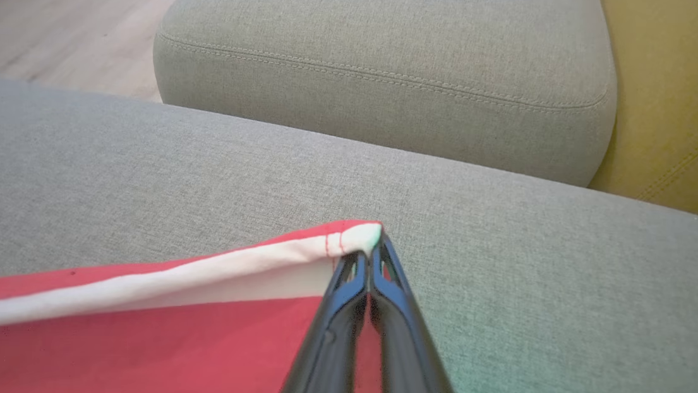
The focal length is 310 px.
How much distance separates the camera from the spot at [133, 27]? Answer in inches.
About 52.9 inches
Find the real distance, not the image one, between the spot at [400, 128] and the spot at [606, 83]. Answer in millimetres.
About 191 millimetres
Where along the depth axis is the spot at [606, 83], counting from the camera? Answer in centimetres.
About 27.4 centimetres
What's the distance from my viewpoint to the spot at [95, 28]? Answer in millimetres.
About 1412 millimetres
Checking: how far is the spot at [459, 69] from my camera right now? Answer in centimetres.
About 29.1 centimetres
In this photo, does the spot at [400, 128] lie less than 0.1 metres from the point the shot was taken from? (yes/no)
No
